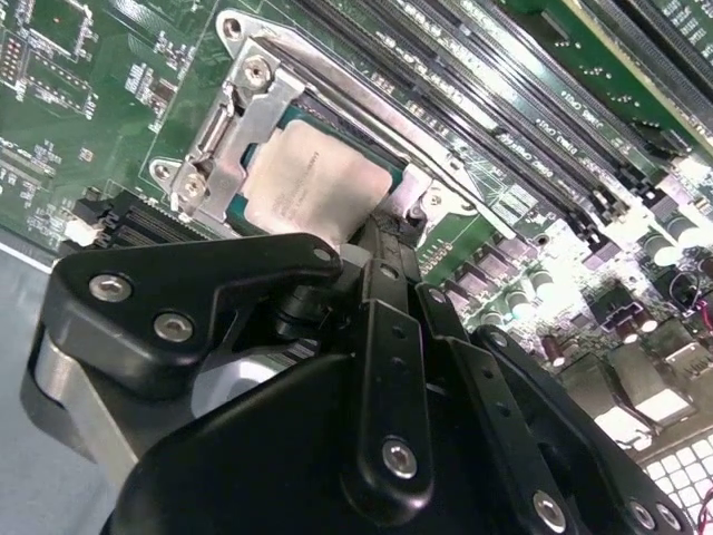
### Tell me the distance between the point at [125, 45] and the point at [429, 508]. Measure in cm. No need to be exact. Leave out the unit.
15

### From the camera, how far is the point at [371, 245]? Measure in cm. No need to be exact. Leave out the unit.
14

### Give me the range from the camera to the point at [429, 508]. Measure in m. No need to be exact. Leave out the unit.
0.06

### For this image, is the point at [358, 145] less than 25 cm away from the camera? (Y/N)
Y.

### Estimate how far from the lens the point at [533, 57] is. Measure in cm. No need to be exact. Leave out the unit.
13

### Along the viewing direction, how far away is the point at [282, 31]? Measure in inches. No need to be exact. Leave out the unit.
5

